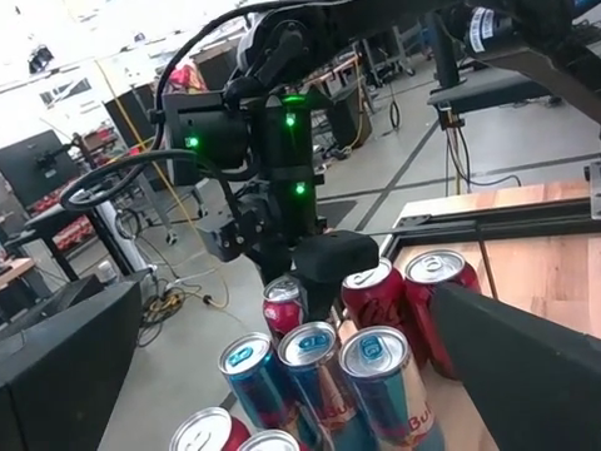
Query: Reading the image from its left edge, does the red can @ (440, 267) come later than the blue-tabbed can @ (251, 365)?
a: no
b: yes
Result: b
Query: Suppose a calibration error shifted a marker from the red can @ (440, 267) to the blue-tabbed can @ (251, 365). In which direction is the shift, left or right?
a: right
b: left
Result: b
